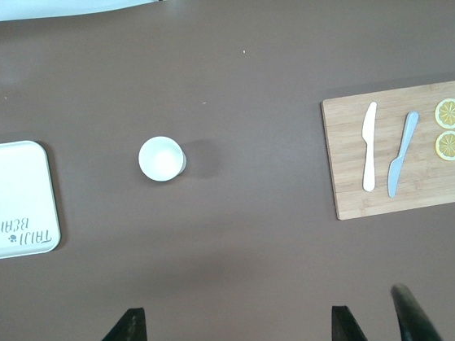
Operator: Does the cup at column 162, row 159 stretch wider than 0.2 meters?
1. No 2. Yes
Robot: 1.
